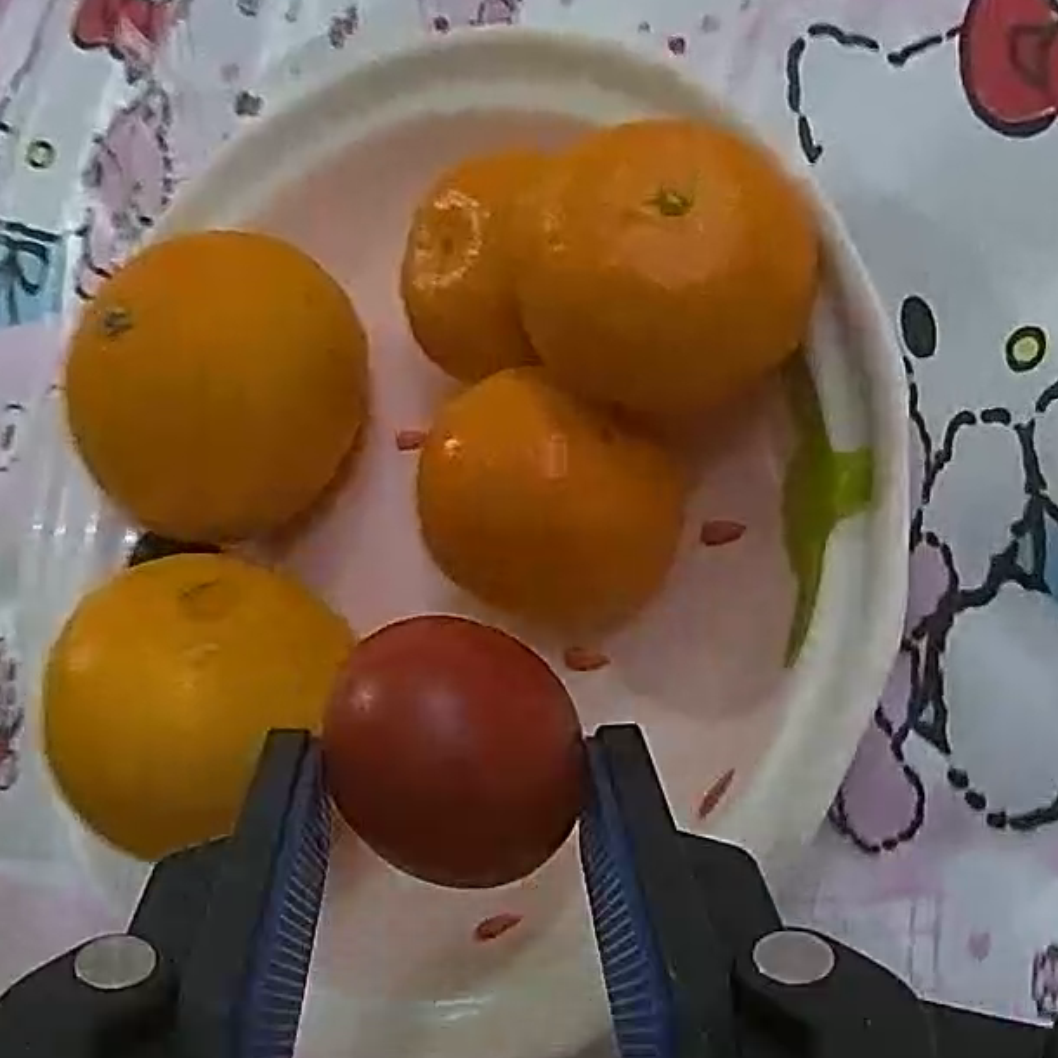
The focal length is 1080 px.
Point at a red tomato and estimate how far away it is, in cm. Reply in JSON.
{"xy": [453, 741], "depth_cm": 11.0}
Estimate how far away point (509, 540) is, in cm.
16.2
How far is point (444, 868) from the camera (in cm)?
11.5
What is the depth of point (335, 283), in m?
0.214
